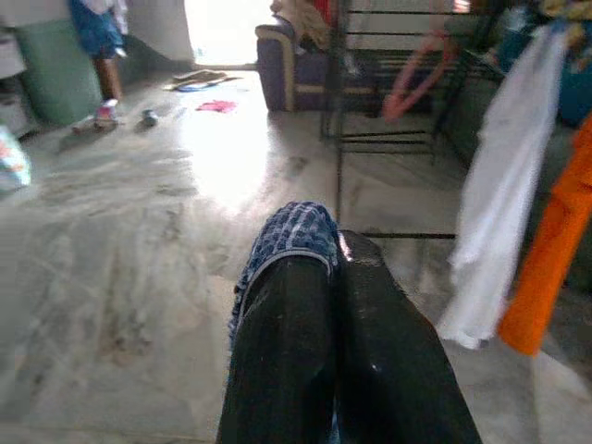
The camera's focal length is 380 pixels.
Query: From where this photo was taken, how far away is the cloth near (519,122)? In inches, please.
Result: approx. 25.1 inches
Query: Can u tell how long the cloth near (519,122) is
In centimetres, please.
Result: approx. 58.5 centimetres
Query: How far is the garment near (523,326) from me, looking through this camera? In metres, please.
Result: approx. 0.732 metres
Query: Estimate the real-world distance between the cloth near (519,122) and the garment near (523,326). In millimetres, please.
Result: approx. 390 millimetres
